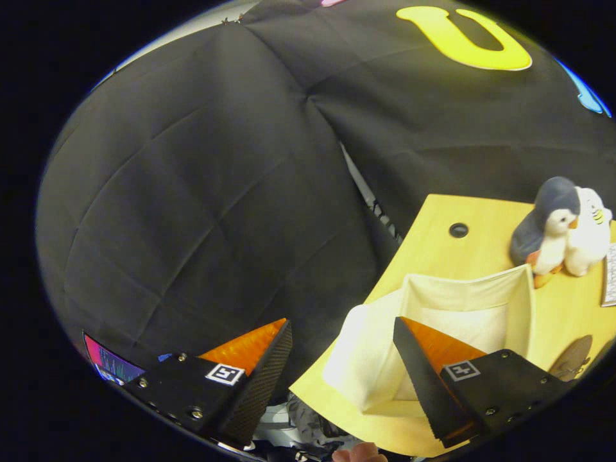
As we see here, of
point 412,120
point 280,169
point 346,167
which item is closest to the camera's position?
point 412,120

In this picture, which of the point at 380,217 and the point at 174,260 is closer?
the point at 174,260

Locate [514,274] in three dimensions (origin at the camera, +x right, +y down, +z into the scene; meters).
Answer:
(0.268, 0.064, 0.171)

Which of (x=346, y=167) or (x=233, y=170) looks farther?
(x=346, y=167)

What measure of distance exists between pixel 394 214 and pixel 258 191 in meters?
0.605

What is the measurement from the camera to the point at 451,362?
0.206 ft

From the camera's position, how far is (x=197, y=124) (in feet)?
1.566

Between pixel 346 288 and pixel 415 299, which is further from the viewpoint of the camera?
pixel 346 288

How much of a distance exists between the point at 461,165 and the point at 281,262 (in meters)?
0.678

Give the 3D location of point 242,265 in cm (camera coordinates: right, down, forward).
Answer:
(-20.8, 12.0, 63.4)

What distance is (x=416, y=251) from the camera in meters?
0.474

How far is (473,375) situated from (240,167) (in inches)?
26.04

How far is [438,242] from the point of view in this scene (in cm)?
45.6

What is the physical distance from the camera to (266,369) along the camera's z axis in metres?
0.085

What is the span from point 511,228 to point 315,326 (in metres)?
0.830

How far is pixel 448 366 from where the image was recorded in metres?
0.057

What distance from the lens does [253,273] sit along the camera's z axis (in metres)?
0.655

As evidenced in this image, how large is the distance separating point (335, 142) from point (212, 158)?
443 mm

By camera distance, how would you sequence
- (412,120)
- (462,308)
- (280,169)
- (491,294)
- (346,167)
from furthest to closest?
(346,167), (280,169), (412,120), (462,308), (491,294)

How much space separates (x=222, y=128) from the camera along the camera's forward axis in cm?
52.0

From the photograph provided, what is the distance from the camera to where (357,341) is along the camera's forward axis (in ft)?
1.197

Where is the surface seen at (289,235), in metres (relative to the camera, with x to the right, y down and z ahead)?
(-0.064, 0.018, 0.698)

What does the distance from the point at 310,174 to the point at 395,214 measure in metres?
0.449
